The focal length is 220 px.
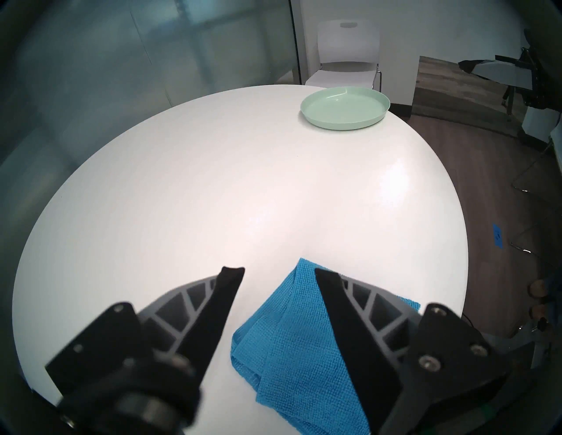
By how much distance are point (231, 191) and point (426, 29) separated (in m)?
2.009

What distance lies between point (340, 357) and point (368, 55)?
1860mm

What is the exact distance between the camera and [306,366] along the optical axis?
158 mm

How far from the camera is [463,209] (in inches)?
42.61

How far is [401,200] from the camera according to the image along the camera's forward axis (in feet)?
0.881

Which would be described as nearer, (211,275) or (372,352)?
(372,352)

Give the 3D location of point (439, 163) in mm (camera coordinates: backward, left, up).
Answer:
(-299, -245, 80)

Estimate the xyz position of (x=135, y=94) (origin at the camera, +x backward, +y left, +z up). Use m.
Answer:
(-0.714, 0.550, 0.463)

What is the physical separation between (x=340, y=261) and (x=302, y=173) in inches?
6.25

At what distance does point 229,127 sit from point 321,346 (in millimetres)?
473

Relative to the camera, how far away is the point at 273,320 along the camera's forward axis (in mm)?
186

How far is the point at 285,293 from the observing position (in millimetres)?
215

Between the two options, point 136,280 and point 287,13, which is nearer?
point 136,280

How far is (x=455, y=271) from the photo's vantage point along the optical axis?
0.197 meters

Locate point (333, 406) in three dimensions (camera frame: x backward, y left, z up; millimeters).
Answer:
(-137, -40, -142)

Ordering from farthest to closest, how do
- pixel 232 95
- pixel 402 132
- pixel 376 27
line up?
1. pixel 376 27
2. pixel 232 95
3. pixel 402 132

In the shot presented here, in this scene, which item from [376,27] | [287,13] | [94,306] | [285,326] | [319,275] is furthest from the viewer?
[287,13]

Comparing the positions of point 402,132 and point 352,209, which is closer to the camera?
point 352,209

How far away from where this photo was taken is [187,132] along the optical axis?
0.510m

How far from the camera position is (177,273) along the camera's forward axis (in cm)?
25.5

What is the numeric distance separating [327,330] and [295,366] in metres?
0.041

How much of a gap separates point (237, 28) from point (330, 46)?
29.93 inches

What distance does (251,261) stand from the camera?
0.817 ft
